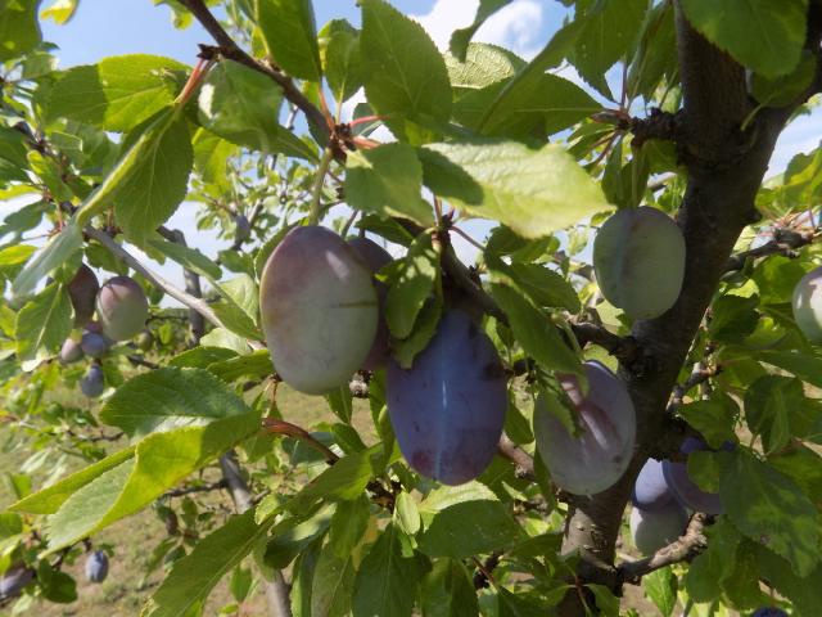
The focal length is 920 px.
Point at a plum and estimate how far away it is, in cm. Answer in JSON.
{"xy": [450, 402], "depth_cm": 26.8}
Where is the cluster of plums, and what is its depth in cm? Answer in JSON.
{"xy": [108, 325], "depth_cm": 71.0}
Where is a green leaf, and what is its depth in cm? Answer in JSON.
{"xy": [514, 184], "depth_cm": 22.9}
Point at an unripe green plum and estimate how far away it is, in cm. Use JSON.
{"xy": [317, 310], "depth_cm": 25.2}
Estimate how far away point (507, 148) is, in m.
0.234
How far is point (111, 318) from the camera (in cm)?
70.0
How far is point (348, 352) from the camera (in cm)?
25.4
